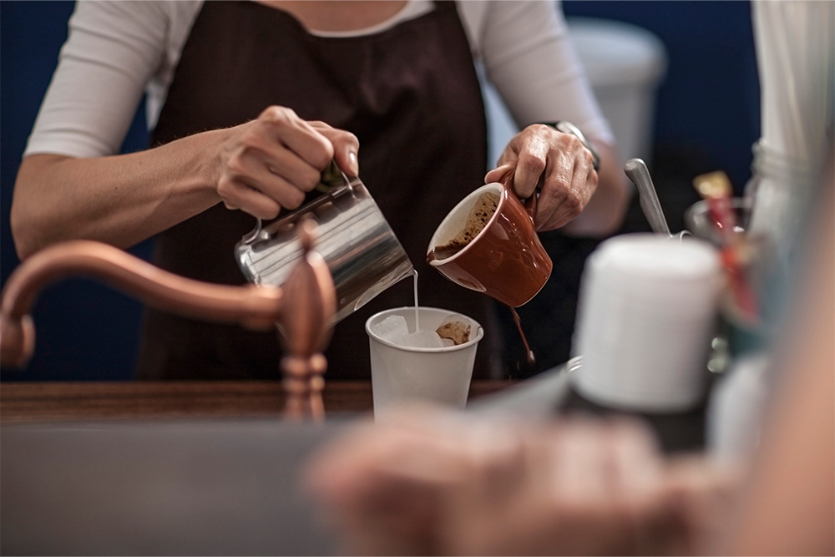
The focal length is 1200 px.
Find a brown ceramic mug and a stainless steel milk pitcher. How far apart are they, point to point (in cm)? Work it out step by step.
Brown ceramic mug: at (492, 246), depth ~ 91.4 cm
Stainless steel milk pitcher: at (335, 241), depth ~ 88.1 cm
Difference across the image ~ 11.8 cm
Depth difference = 91.4 - 88.1 = 3.3 cm
Straight-line distance = sqrt(difference across the image**2 + depth difference**2) = sqrt(11.8**2 + 3.3**2) = 12.3 cm
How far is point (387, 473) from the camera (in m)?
0.564
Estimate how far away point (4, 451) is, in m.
0.656
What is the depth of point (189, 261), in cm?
123.1
